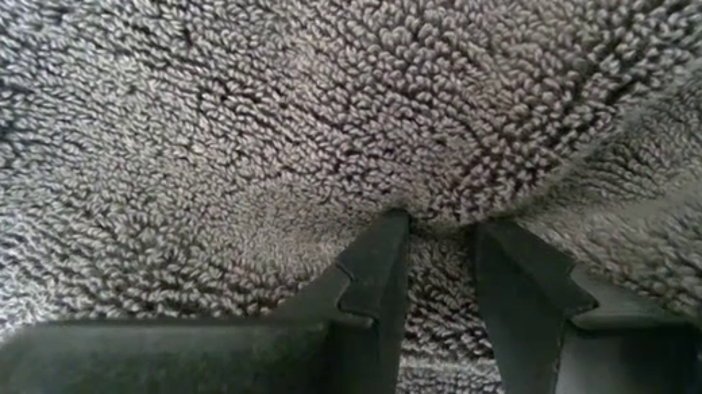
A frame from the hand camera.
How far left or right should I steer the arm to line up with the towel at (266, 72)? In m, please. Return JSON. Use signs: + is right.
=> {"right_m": -0.040}
